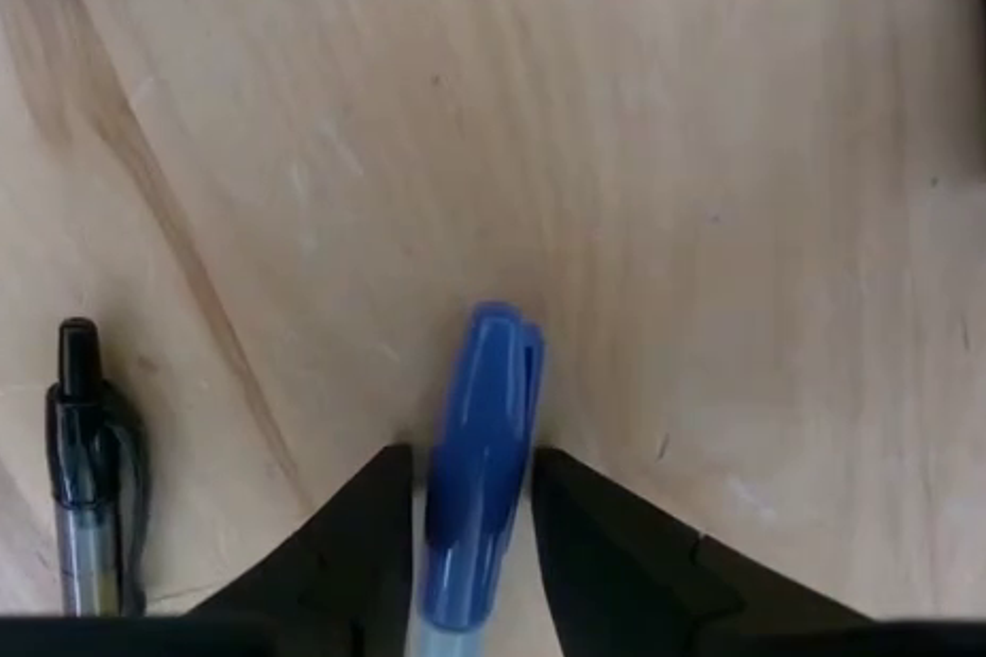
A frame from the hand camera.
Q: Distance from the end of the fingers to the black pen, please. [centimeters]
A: around 5.7 cm
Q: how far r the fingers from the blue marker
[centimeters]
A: around 1.2 cm
